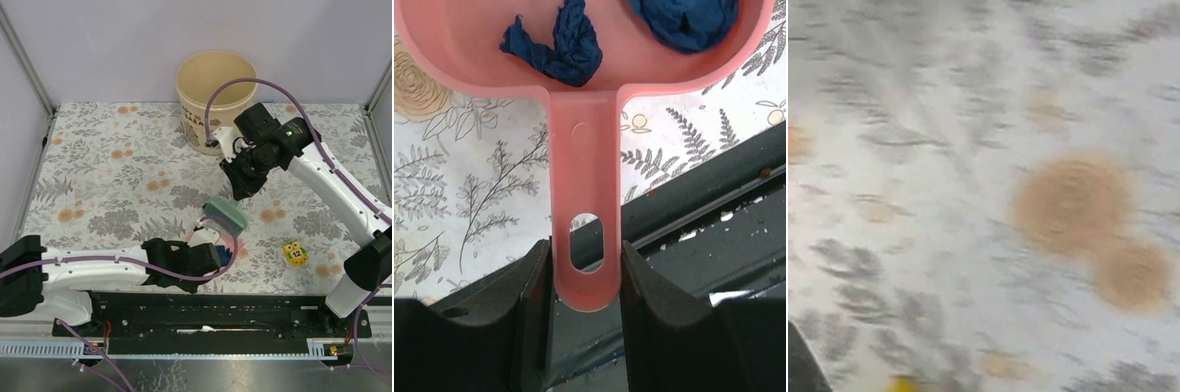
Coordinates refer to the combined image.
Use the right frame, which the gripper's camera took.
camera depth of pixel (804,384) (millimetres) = 106
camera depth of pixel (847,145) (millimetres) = 355
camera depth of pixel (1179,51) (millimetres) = 359
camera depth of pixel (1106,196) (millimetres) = 376
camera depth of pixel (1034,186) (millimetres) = 371
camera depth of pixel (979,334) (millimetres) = 391
